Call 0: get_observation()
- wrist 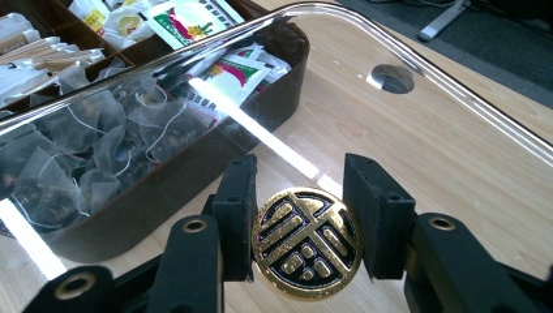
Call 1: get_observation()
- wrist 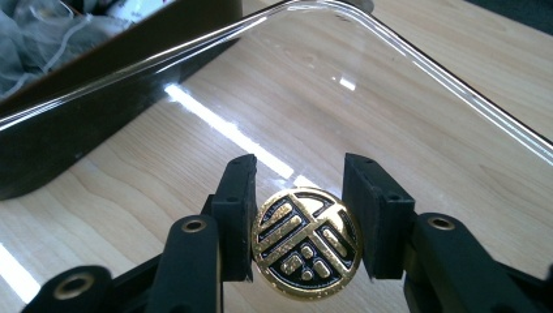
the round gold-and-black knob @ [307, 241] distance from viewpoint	0.082 m
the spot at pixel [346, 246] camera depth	0.082 m
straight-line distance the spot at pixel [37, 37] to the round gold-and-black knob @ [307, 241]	0.203 m
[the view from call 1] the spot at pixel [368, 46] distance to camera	0.260 m
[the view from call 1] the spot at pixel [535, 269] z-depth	0.170 m
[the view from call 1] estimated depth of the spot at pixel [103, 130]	0.193 m
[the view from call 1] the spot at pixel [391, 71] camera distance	0.246 m
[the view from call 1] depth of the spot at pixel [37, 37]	0.172 m
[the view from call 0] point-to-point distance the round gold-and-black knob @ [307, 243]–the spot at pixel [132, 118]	0.170 m
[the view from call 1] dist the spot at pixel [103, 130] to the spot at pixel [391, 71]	0.232 m
